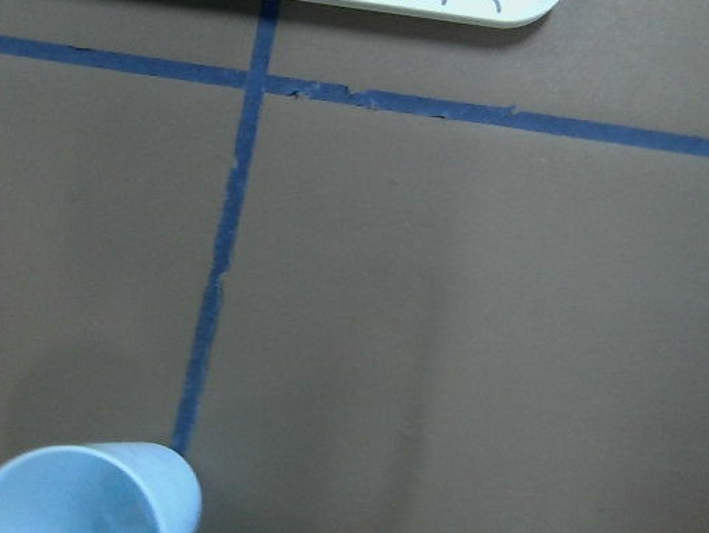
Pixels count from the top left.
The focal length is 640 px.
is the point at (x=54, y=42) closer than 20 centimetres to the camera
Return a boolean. False
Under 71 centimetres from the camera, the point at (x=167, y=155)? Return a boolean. True
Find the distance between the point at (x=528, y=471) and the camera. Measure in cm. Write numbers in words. Thirty-one centimetres
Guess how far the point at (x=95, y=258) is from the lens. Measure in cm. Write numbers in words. Thirty-two centimetres
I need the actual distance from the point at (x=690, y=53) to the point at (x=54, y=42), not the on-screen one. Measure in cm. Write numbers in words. Thirty-four centimetres
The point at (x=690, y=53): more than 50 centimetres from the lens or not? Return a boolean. False
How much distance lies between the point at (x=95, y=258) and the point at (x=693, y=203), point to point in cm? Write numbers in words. Thirty centimetres
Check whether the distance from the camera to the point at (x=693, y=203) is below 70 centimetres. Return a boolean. True
